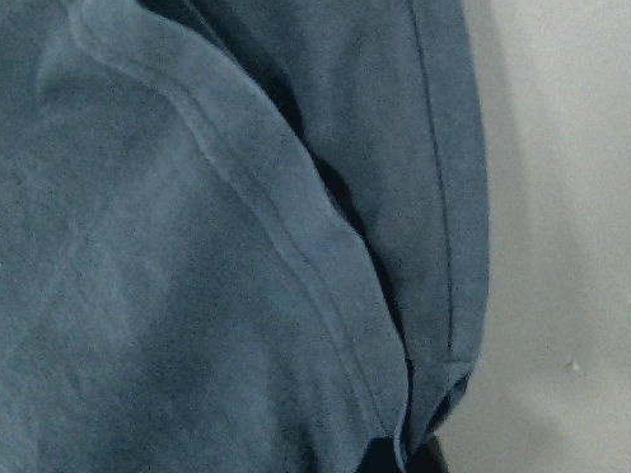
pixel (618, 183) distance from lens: 16.0 cm.
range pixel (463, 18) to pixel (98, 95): 10.1 cm.
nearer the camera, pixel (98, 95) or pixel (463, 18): Pixel (463, 18).
